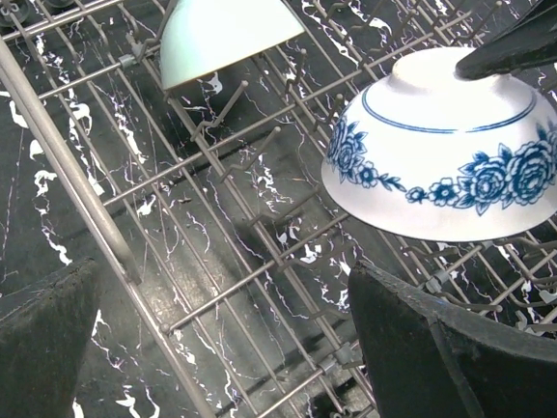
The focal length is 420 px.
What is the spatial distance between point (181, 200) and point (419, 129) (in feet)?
0.76

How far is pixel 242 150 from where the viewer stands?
399 mm

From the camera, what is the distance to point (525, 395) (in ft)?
0.21

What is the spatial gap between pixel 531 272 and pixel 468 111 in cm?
31.5

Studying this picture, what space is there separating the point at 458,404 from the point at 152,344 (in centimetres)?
28.2

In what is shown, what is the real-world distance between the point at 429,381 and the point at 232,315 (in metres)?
0.27

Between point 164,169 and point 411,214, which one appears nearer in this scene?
point 411,214

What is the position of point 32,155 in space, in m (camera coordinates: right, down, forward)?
(-0.213, -0.046, 0.339)

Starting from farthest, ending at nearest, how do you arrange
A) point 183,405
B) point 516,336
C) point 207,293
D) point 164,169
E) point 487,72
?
1. point 164,169
2. point 207,293
3. point 183,405
4. point 487,72
5. point 516,336

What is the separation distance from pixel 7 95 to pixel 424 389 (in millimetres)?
402

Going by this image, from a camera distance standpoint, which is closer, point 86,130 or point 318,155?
point 86,130

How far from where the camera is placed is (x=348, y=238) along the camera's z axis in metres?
0.40

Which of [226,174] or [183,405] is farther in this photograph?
[226,174]

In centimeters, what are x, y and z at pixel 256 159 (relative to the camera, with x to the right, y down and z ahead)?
(-2.2, -4.7, 40.0)

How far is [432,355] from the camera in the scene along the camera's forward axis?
93mm

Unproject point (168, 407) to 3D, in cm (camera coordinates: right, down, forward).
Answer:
(-8.5, 15.3, 30.9)

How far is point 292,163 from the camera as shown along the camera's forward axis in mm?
409

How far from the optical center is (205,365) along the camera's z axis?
0.33m

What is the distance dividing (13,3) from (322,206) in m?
0.36

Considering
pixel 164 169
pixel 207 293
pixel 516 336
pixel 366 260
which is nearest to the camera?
pixel 516 336

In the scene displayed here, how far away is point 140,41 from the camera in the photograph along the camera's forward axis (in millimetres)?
400

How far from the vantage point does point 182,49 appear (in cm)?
29.0

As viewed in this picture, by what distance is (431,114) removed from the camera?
0.19 metres
